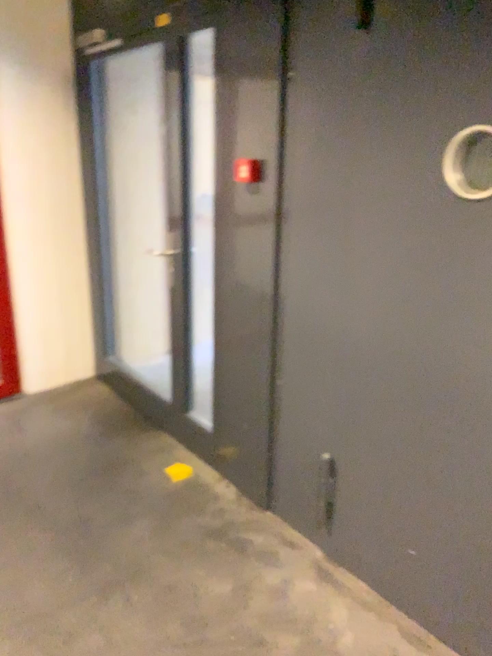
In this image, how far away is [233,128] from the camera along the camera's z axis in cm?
231

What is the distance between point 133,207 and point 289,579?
260cm

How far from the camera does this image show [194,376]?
294 cm

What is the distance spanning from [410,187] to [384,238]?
185 mm

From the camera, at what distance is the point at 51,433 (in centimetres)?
309

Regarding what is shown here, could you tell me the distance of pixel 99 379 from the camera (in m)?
3.81

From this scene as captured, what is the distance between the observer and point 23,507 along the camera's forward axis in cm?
247

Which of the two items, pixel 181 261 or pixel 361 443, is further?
pixel 181 261

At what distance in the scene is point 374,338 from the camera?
1.90 metres

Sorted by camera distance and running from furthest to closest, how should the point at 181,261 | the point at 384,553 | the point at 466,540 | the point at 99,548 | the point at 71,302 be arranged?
1. the point at 71,302
2. the point at 181,261
3. the point at 99,548
4. the point at 384,553
5. the point at 466,540

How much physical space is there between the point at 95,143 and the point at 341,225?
6.84 feet

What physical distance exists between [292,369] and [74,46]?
244cm

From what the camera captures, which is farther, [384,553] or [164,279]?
[164,279]

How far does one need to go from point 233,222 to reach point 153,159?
1.62 m

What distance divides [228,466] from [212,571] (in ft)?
2.23

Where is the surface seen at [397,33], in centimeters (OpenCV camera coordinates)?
(45, -85, 163)

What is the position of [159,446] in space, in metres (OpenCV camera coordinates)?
(-0.47, 0.68, 3.02)

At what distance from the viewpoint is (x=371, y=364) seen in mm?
1932

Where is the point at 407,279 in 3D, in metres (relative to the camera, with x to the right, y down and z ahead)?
(0.51, -0.13, 1.75)

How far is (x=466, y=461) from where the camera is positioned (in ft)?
5.51

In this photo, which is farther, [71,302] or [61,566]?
[71,302]

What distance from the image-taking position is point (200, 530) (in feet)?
7.74

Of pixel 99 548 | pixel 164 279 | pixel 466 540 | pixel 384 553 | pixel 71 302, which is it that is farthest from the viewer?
pixel 164 279
